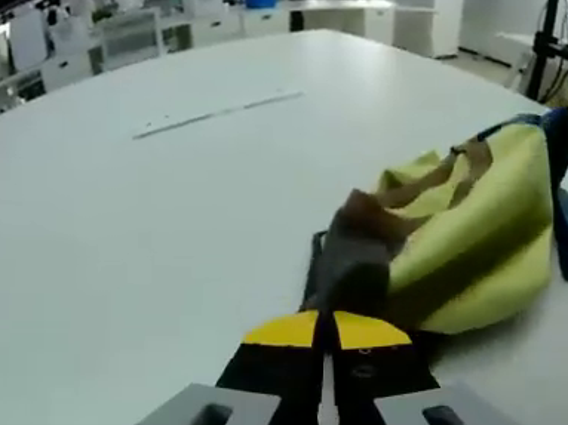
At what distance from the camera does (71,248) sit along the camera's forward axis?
0.26 m

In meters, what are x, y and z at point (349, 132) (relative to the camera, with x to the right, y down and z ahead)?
(0.085, -0.104, 0.396)

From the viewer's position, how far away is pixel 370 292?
0.426 feet

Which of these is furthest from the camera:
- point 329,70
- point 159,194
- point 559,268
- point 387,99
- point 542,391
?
point 329,70

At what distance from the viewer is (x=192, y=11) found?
195.7cm

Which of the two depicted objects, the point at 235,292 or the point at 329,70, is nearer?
the point at 235,292

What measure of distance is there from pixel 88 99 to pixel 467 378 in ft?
2.69

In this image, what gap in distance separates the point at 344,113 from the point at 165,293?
35.4cm

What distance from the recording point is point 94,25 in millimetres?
1643

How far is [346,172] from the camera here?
1.075ft

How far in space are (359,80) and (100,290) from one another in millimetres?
553

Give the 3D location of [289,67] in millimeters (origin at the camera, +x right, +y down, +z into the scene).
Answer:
(7, -318, 641)

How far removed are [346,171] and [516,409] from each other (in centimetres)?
27.7

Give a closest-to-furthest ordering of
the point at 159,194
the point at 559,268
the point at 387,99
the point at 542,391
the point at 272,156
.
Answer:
the point at 542,391, the point at 559,268, the point at 159,194, the point at 272,156, the point at 387,99

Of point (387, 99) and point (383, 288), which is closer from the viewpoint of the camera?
point (383, 288)

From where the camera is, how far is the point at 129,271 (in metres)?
0.24

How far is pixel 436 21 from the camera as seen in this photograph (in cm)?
330.8

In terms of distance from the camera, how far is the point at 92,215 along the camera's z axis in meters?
0.30

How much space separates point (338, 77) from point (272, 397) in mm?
606

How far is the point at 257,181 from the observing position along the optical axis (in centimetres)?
32.5

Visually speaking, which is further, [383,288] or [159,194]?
[159,194]

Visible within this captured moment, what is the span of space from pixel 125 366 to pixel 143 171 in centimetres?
24.3

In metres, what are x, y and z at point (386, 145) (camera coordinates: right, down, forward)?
(0.125, -0.081, 0.366)
